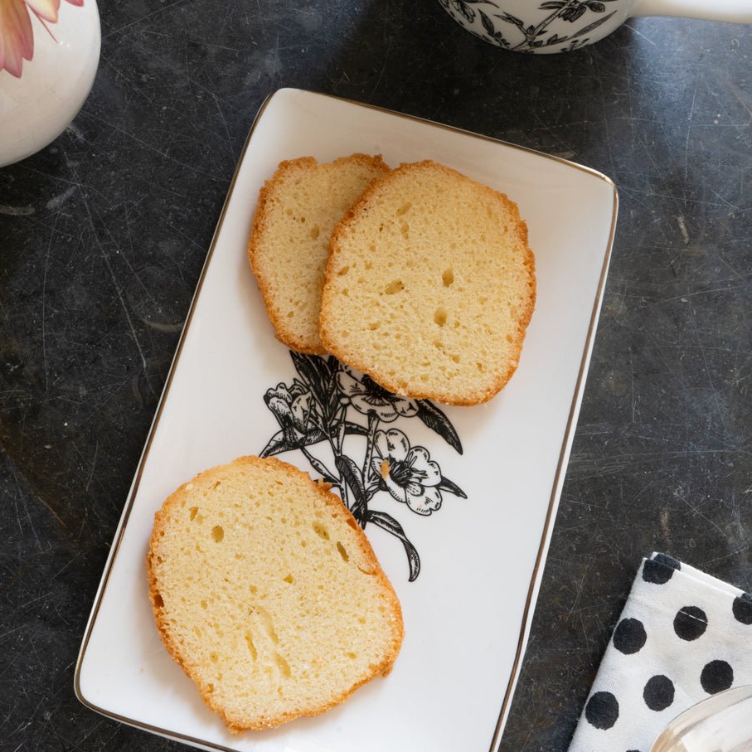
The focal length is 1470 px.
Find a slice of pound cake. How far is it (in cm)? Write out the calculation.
Pixel: (270, 594)
Edge pixels: (196, 479), (337, 703)
Apparent size = √((337 − 196)² + (703 − 479)²) = 265 px
Physical size ≈ 8.3 cm
Distance = focal length × physical size ÷ apparent size = 1470 × 8.3 ÷ 265 = 46.0 cm
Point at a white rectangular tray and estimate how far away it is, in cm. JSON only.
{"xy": [453, 546], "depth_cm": 46.8}
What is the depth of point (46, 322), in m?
0.481
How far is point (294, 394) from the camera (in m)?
0.472
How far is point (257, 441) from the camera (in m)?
0.471
